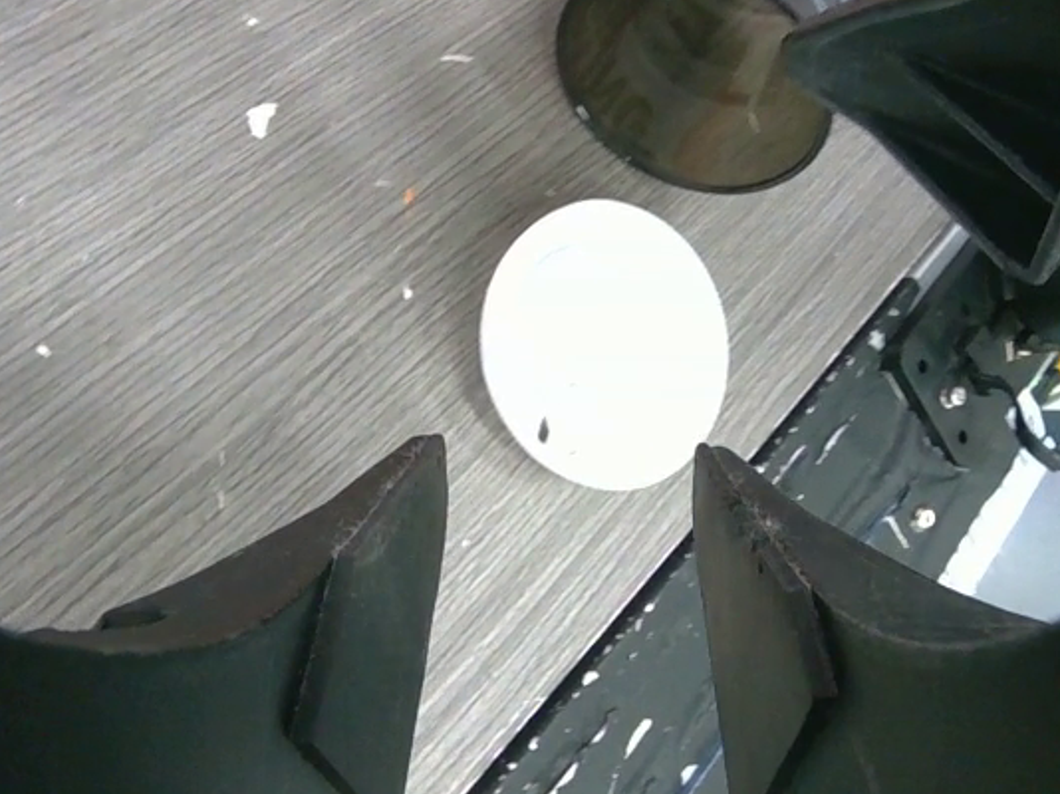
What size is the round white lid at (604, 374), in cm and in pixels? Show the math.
Actual span ≈ 9.4 cm
Edges: (604, 201), (604, 489)
Span in the image = 489 − 201 = 288 px
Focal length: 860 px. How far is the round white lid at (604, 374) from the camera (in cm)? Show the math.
Distance = focal length × actual span ÷ span in the image = 860 × 9.4 ÷ 288 = 28.1 cm
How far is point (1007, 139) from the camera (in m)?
0.160
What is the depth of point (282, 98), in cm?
24.2
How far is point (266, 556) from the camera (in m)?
0.093
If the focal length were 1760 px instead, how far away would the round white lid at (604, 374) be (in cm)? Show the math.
Distance = focal length × actual span ÷ span in the image = 1760 × 9.4 ÷ 288 = 57.4 cm
